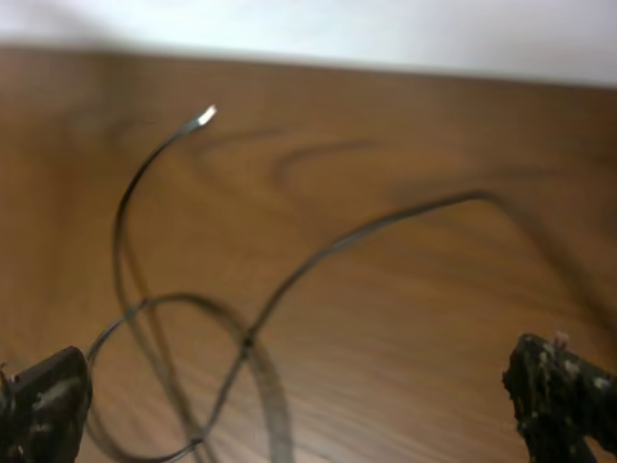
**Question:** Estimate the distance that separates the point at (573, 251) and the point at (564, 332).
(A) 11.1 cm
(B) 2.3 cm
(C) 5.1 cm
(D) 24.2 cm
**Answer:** C

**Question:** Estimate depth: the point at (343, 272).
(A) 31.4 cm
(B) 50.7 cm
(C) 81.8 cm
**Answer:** A

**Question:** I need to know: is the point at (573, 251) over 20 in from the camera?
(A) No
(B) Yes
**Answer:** A

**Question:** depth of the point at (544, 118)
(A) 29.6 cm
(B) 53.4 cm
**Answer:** A

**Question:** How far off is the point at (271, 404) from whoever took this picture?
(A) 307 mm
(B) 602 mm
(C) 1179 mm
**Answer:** A

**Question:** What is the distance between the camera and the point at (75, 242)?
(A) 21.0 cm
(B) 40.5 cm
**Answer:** B

